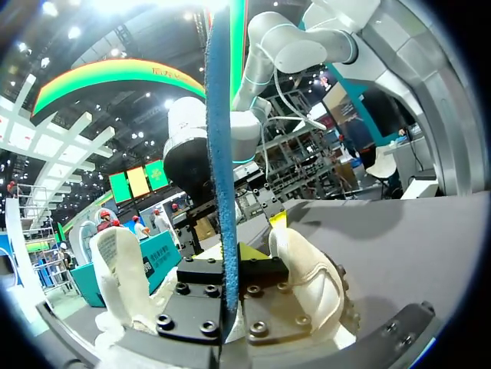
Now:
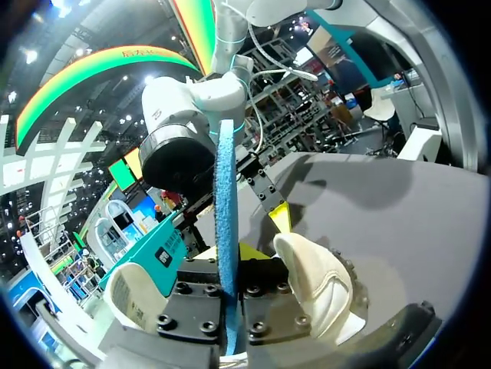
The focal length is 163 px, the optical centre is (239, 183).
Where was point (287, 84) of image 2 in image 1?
[297, 137]
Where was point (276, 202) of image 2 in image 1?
[277, 210]
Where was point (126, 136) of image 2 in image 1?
[133, 152]
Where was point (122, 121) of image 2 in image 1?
[134, 136]
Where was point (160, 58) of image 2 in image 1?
[185, 85]
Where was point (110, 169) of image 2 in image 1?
[111, 178]
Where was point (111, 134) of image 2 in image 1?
[121, 144]
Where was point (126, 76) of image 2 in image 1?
[149, 93]
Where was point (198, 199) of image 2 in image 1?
[203, 203]
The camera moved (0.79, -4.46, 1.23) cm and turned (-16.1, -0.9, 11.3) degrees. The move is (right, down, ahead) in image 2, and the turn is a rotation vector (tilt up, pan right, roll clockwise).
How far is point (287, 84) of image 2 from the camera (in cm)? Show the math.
In image 1: (297, 137)
Lens distortion: too large to triangulate
Depth by eye ≈ 208.6 cm
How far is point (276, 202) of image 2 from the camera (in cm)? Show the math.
In image 1: (277, 210)
Lens distortion: small
Corrected for the turn = (277, 210) rotated by (16.1, 0.9, -11.3) degrees = (280, 156)
Shift in y = 156 - 202 = -46 px
Pixels from centre = 156 - 183 = -27 px
Depth = (focal length * move down - pixels from centre * move ahead) / shift = (163 * (-4.46) - (-27) * 1.23) / (-46) = (-726.98 - (-33.21)) / (-46) = -693.77 / (-46) = 15.1 cm
